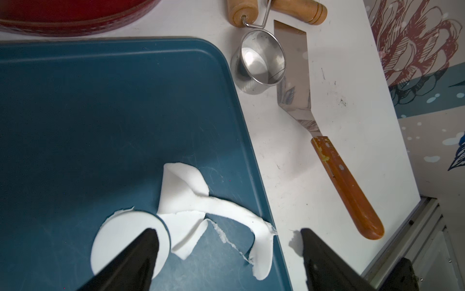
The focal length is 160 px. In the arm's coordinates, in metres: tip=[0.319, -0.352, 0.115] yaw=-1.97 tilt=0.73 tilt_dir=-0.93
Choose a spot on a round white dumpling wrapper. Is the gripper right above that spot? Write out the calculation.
Round white dumpling wrapper: at (120, 234)
Spot straight below the gripper: (196, 204)
Offset right in the picture ≈ -0.068 m
Offset up in the picture ≈ -0.020 m
Picture right, in the arm's axes = (cos(yaw), sin(yaw)) = (cos(-1.97), sin(-1.97)) = (-0.389, -0.921)
Picture up, in the arm's axes = (-sin(yaw), cos(yaw)) = (0.921, -0.389)
Move = offset right × picture right + offset up × picture up = -0.068 × (-0.389, -0.921) + (-0.020) × (0.921, -0.389) = (0.008, 0.070) m
Target = tip + move = (0.319, -0.352) + (0.008, 0.070) = (0.327, -0.282) m
Distance to move = √(0.008² + 0.070²) = 0.070 m
Lined up (within 0.02 m)? 0.070 ≥ 0.02, so no
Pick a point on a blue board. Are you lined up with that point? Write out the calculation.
Blue board: at (100, 113)
Spot straight below the gripper: (196, 204)
Offset right in the picture ≈ -0.092 m
Offset up in the picture ≈ 0.085 m
Picture right, in the arm's axes = (cos(yaw), sin(yaw)) = (cos(-1.97), sin(-1.97)) = (-0.389, -0.921)
Picture up, in the arm's axes = (-sin(yaw), cos(yaw)) = (0.921, -0.389)
Move = offset right × picture right + offset up × picture up = -0.092 × (-0.389, -0.921) + 0.085 × (0.921, -0.389) = (0.114, 0.052) m
Target = tip + move = (0.319, -0.352) + (0.114, 0.052) = (0.433, -0.300) m
Distance to move = √(0.114² + 0.052²) = 0.125 m
Lined up (within 0.02 m)? 0.125 ≥ 0.02, so no
